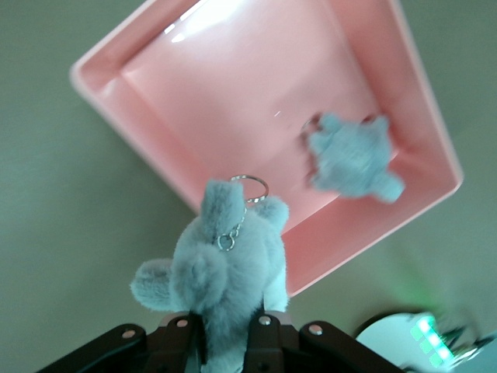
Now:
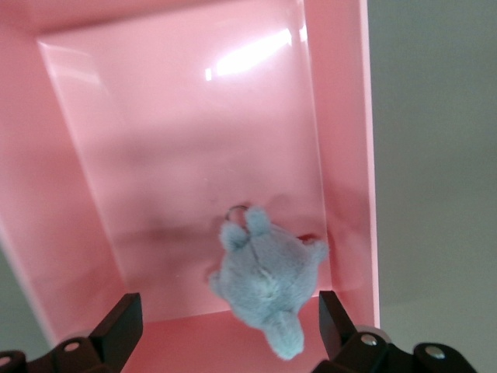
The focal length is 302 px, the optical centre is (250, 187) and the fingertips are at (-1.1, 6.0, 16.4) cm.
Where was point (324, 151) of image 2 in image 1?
[362, 55]
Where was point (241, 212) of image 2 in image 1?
[314, 123]
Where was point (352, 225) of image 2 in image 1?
[402, 90]
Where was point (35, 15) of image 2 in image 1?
[112, 56]
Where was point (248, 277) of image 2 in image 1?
[345, 161]
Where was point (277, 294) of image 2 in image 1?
[370, 162]
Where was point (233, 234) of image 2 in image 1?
[320, 139]
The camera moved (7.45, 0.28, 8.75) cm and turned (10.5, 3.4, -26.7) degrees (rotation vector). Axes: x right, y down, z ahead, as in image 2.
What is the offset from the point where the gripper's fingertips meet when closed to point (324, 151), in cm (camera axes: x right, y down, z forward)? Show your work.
In image 1: (362, 55)
Lens distortion: small
With the camera's turn undone = (362, 55) rotated by (-10.5, -3.4, 26.7) degrees = (370, 172)
Shift in x = 370 - 324 = 46 px
Pixels from centre = 370 - 250 = 120 px
Depth = (focal length * move right - pixels from centre * move ahead) / shift = (302 * 7.45 - 120 * 8.75) / 46 = (2249.9 - 1050) / 46 = 1199.9 / 46 = 26.1 cm
Right of the camera = (x - centre x) * depth / focal length = (324 - 250) * 26.1 / 302 = 6.4 cm
Down from the camera = (y - centre y) * depth / focal length = (151 - 187) * 26.1 / 302 = -3.1 cm
Offset = (right, down, depth) - fingertips = (6.4, -3.1, 26.1) - (-1.1, 6.0, 16.4) = (7.5, -9.1, 9.7) cm
Would the fingertips close on that exact spot? no
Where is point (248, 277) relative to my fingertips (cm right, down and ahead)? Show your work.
In image 1: (345, 161)
Lens distortion: small
With the camera's turn undone = (345, 161) rotated by (-10.5, -3.4, 26.7) degrees = (316, 256)
Shift in x = 316 - 248 = 68 px
Pixels from centre = 316 - 250 = 66 px
Depth = (focal length * move right - pixels from centre * move ahead) / shift = (302 * 7.45 - 66 * 8.75) / 68 = (2249.9 - 577.5) / 68 = 1672.4 / 68 = 24.6 cm
Right of the camera = (x - centre x) * depth / focal length = (248 - 250) * 24.6 / 302 = -0.2 cm
Down from the camera = (y - centre y) * depth / focal length = (277 - 187) * 24.6 / 302 = 7.3 cm
Offset = (right, down, depth) - fingertips = (-0.2, 7.3, 24.6) - (-1.1, 6.0, 16.4) = (0.9, 1.3, 8.2) cm
Would the fingertips close on that exact spot? no
